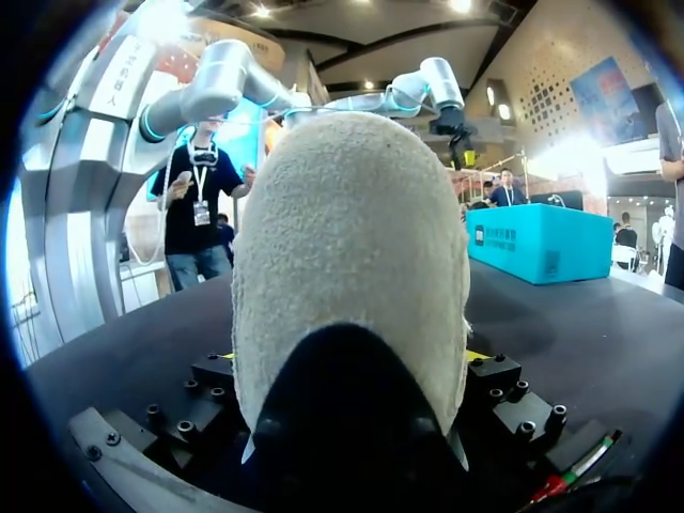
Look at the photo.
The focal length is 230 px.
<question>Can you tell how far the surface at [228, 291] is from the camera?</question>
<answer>33.8 cm</answer>
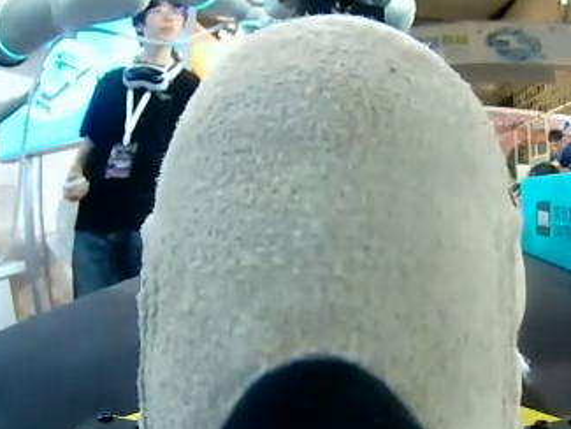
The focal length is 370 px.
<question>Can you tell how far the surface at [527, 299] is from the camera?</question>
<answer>29.9 cm</answer>
